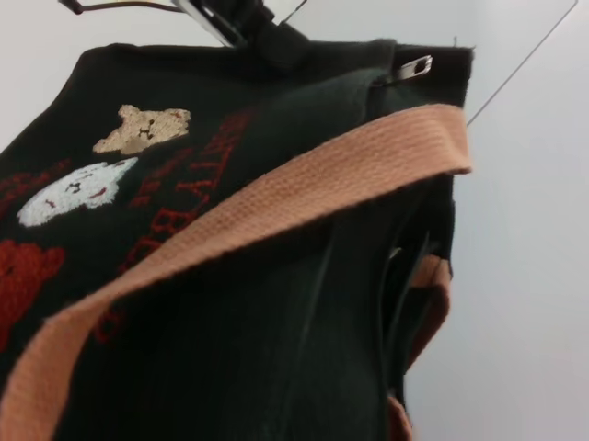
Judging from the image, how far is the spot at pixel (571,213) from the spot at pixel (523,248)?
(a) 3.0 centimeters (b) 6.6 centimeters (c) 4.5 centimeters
b
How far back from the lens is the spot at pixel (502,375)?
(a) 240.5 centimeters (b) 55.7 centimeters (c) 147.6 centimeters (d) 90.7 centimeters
b
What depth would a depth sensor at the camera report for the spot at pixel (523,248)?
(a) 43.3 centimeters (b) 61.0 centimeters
b
